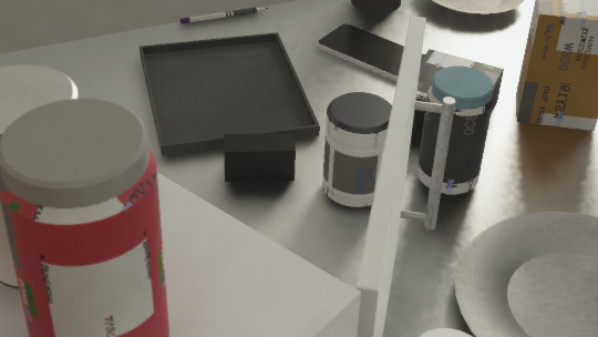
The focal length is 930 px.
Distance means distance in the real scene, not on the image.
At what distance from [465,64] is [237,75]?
29.6 centimetres

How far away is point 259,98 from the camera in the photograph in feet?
3.884

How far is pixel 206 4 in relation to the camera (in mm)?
1547

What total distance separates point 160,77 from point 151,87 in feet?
0.139

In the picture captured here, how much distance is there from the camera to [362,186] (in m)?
1.005

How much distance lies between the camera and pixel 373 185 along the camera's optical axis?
100.9 cm

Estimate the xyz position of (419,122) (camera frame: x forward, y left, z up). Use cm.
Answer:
(113.6, -14.7, 5.6)

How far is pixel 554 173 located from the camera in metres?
1.087

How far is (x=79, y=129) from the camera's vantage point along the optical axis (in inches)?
16.94

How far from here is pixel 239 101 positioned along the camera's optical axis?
1.177m

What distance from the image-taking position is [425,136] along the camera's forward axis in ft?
3.358

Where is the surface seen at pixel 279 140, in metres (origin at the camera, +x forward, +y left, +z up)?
(1.050, 0.022, 0.032)

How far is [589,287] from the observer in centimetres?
93.9

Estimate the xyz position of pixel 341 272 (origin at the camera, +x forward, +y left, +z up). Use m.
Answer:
(0.952, -0.044, -0.105)
